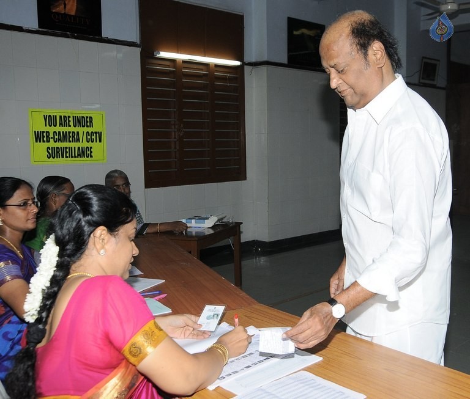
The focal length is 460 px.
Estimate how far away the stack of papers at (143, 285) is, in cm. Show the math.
Endpoints: (128, 278), (164, 281)
Actual size ≈ 19.1 cm
Apparent size = √((164 - 128)² + (281 - 278)²) = 36 px
Distance = focal length × actual size / apparent size = 460 × 19.1 / 36 = 244.1 cm
